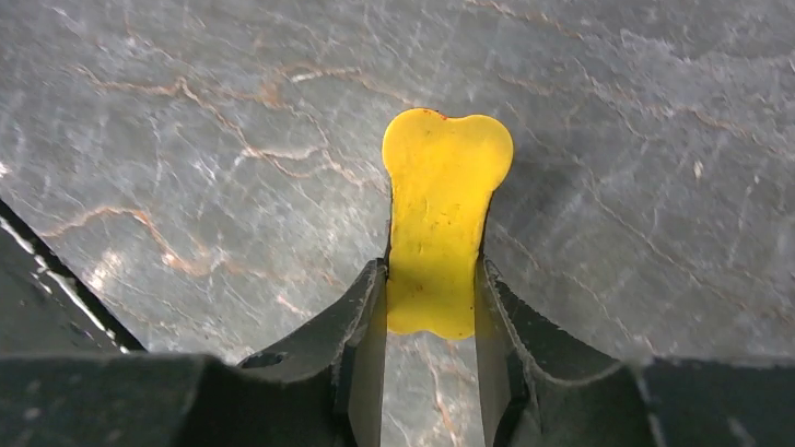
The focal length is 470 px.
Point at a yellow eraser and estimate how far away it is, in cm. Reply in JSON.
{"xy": [445, 154], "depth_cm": 13.5}
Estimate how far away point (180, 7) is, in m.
0.218
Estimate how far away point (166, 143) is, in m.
0.222
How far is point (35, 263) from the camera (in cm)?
23.9
